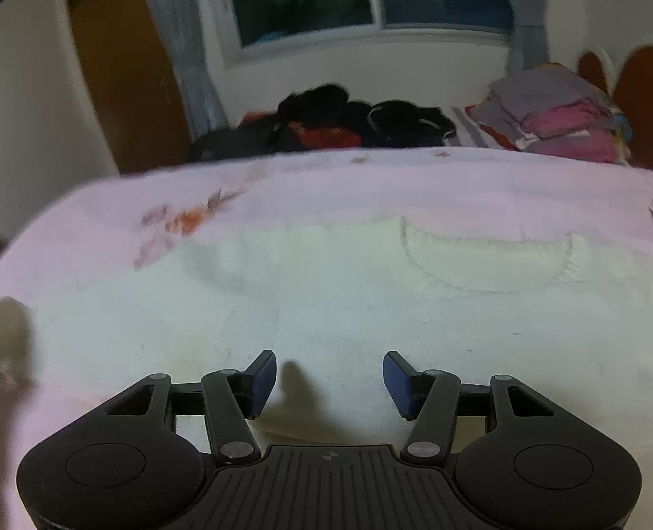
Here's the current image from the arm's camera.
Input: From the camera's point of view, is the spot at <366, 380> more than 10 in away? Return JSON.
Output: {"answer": false}
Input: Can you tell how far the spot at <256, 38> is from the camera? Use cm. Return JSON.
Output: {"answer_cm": 137.8}
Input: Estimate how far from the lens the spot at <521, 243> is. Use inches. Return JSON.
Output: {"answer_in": 7.7}
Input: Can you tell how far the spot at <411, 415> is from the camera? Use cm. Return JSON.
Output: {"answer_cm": 9.2}
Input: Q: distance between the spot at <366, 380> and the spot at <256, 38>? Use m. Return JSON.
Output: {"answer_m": 1.843}
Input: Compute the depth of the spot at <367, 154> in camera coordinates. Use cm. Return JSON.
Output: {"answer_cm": 35.1}
